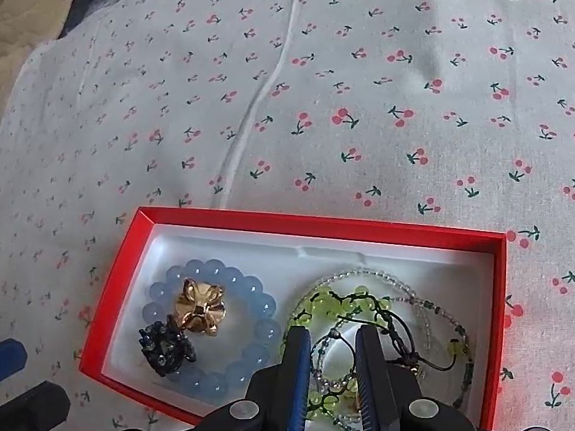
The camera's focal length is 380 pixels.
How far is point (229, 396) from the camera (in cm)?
14.1
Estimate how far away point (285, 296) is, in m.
0.162
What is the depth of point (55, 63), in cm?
41.7
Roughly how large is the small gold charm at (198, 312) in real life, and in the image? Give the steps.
Actual size ≈ 2.3 cm
Opposite edges: (194, 332), (206, 283)
Apparent size = √((206 − 194)² + (332 − 283)²) = 50 px
